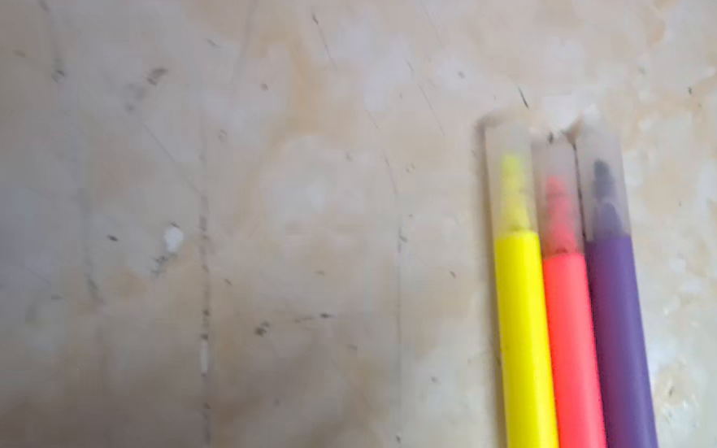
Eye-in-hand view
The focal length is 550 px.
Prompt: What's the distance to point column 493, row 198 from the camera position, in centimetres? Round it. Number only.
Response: 18

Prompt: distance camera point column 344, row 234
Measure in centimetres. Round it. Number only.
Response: 18

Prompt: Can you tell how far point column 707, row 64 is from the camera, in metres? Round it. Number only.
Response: 0.20

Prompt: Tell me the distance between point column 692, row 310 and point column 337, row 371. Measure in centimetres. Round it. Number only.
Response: 12

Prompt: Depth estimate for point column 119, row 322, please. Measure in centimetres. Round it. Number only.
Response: 17

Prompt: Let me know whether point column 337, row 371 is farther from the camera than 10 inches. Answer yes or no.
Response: no

